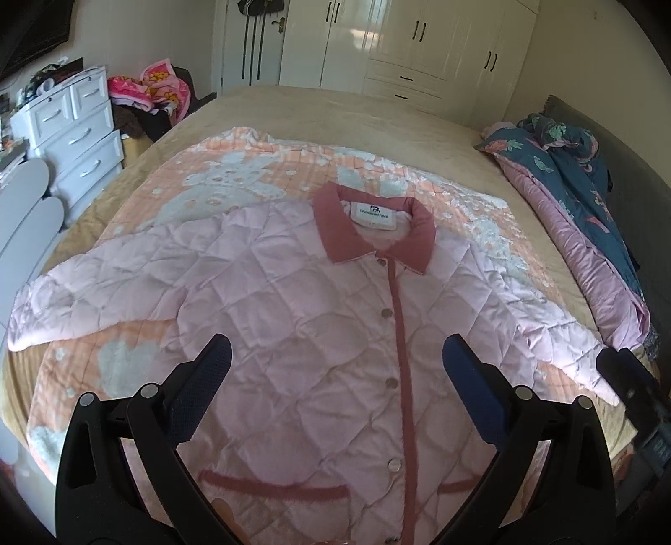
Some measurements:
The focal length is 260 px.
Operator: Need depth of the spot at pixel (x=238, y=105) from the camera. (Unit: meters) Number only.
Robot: 0.919
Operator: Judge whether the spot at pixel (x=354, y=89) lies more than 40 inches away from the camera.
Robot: yep
